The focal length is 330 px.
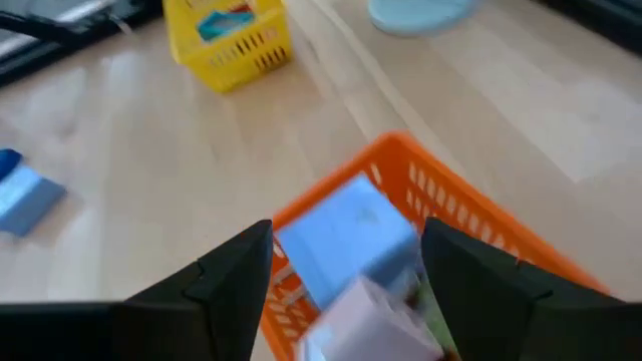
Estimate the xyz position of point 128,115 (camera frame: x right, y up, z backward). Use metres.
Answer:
(-0.214, 0.070, -0.362)

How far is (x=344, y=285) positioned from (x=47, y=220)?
0.31m

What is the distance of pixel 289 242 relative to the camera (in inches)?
6.20

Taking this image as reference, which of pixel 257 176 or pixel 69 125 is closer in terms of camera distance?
pixel 257 176

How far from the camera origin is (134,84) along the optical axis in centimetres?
39.6

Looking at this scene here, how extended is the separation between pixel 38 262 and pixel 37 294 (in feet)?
0.11

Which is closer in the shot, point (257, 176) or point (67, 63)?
point (257, 176)

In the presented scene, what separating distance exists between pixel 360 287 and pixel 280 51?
0.862 feet

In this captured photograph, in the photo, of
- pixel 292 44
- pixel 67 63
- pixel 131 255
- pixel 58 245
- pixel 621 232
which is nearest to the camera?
pixel 621 232

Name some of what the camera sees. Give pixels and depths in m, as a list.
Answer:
- light blue block [346,241]: 0.148 m

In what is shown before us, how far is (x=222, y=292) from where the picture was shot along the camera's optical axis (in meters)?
0.07

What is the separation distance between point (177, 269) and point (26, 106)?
0.40m

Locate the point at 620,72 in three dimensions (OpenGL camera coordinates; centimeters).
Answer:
(20.7, 7.3, -22.2)

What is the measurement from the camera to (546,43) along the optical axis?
25.4 centimetres

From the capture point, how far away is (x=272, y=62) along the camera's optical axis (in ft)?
1.07

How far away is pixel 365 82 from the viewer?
0.939 feet

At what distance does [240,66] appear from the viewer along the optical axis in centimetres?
31.6

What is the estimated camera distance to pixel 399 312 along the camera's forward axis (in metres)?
0.13
